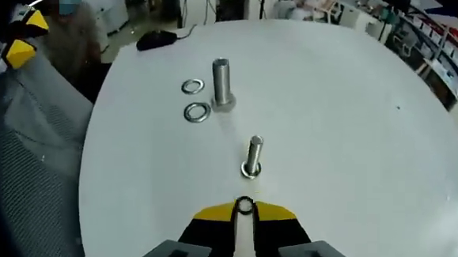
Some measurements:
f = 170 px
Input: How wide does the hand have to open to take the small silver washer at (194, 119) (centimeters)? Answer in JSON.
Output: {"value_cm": 3.5}
